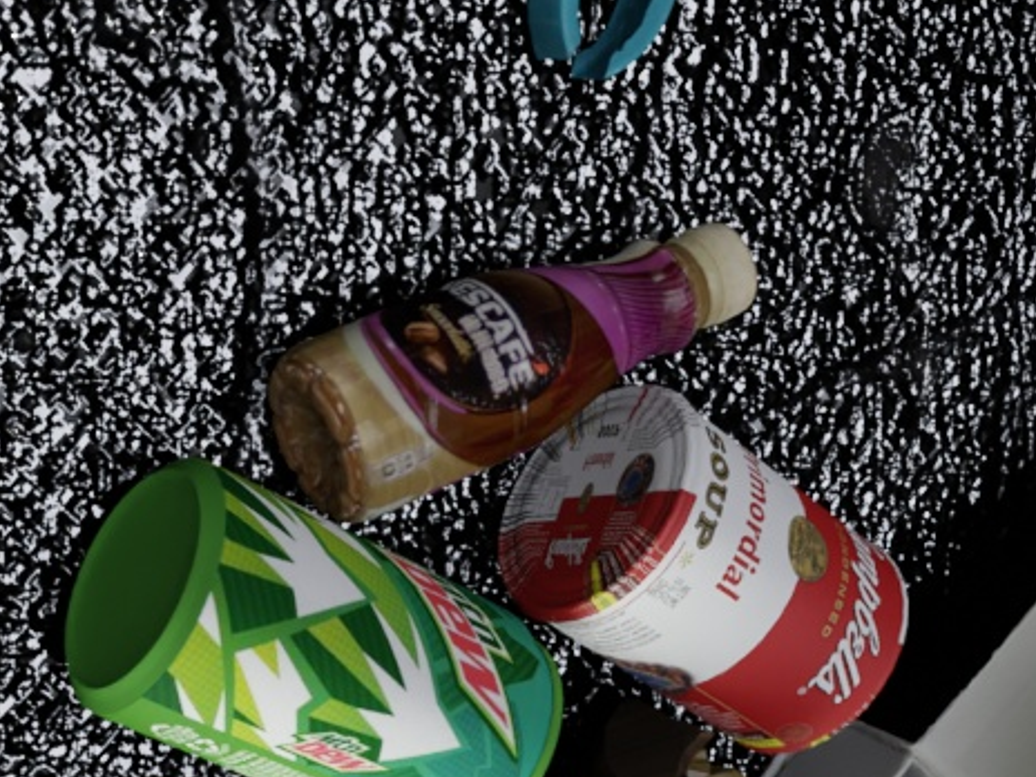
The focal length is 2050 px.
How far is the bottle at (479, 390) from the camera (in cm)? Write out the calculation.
Edge pixels: (279, 454), (753, 254)
Real size: about 16.6 cm
Size in the image = sqrt((753 - 279)^2 + (454 - 254)^2) = 514 px
Depth = focal length * real size / size in the image = 2050 * 16.6 / 514 = 66.2 cm
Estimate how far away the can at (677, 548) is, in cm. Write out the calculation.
Edge pixels: (535, 453), (867, 709)
Real size: about 14.4 cm
Size in the image = sqrt((867 - 535)^2 + (709 - 453)^2) = 419 px
Depth = focal length * real size / size in the image = 2050 * 14.4 / 419 = 70.5 cm
